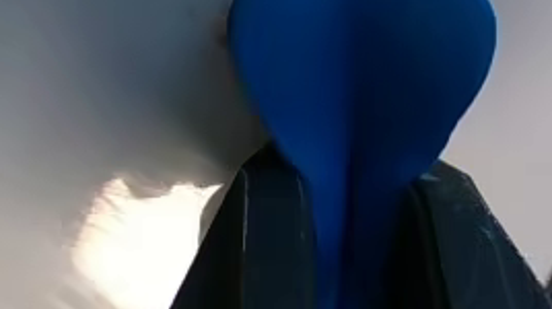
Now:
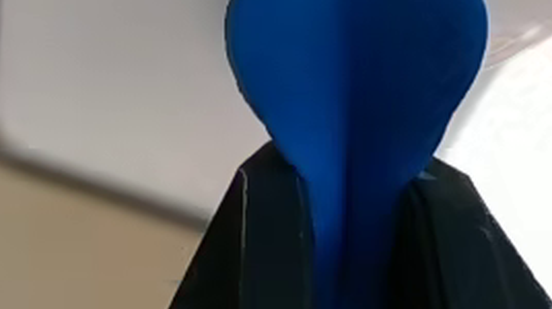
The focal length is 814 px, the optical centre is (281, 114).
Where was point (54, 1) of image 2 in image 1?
out of view
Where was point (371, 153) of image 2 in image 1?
moved
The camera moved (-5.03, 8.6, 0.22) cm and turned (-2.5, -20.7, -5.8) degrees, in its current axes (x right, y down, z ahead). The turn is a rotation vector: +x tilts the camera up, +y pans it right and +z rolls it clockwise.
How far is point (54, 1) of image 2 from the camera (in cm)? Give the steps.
In image 1: out of view, so can't triangulate
Depth by eye ≈ 17.6 cm
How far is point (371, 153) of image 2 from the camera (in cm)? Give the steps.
In image 1: it moved, so can't triangulate
Depth by eye ≈ 10.6 cm
